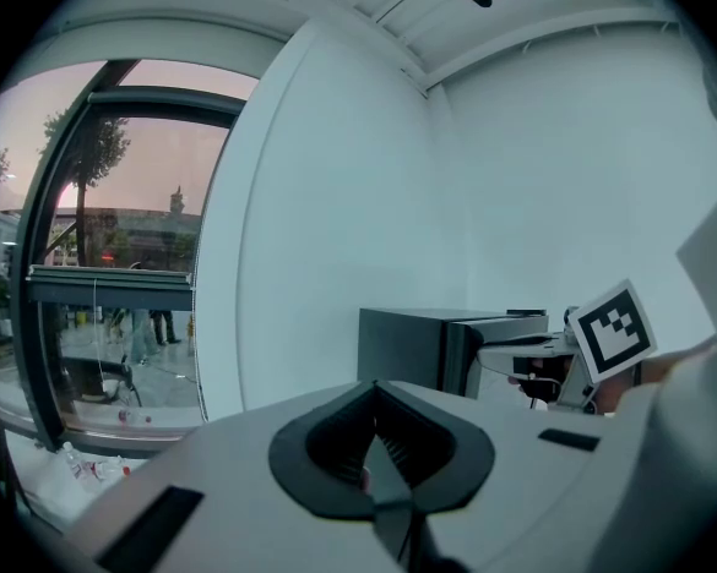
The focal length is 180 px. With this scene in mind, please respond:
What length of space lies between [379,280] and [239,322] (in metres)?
0.467

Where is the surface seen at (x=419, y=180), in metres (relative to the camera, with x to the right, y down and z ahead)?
(0.306, -0.541, 0.833)

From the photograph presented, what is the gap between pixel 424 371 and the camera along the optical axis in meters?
0.291

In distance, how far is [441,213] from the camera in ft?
3.049

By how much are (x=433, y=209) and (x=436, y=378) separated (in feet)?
2.855

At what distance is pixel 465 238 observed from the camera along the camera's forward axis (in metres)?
0.844

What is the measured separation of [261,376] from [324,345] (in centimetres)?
20.0

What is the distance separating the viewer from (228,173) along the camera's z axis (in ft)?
1.297

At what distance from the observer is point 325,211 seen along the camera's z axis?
0.564m

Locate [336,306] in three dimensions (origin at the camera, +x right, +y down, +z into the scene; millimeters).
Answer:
(-69, 64, 578)

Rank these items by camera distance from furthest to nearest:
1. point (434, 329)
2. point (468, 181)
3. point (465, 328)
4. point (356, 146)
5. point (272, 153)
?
1. point (468, 181)
2. point (356, 146)
3. point (272, 153)
4. point (434, 329)
5. point (465, 328)

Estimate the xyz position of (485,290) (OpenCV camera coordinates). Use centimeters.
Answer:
(61.6, 2.2, 78.3)

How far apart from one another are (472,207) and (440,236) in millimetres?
241

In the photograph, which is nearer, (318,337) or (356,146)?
(318,337)

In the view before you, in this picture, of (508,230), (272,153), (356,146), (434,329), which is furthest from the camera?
(508,230)

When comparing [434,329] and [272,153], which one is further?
[272,153]

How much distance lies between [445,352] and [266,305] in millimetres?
438

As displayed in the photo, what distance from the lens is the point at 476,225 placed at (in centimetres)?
82.4

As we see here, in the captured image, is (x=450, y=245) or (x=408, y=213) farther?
(x=450, y=245)

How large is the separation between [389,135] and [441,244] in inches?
24.08

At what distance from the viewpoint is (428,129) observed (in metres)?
0.926

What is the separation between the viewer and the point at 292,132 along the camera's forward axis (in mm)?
493

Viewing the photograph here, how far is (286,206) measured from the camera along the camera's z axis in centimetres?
49.7
